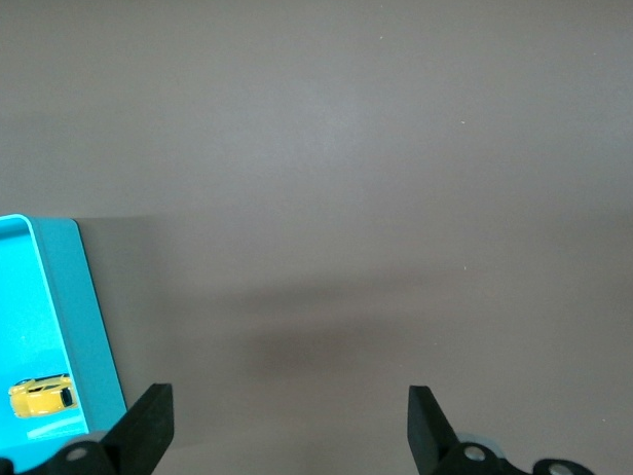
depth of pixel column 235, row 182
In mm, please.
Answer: About 529 millimeters
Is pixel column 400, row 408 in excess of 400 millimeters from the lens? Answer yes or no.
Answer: Yes
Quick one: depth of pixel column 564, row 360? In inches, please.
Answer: About 22.2 inches
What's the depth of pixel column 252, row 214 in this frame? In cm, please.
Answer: About 53.4 centimeters
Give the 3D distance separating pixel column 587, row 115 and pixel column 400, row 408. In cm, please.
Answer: About 47.6 centimeters
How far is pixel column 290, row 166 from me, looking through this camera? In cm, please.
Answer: About 52.8 centimeters
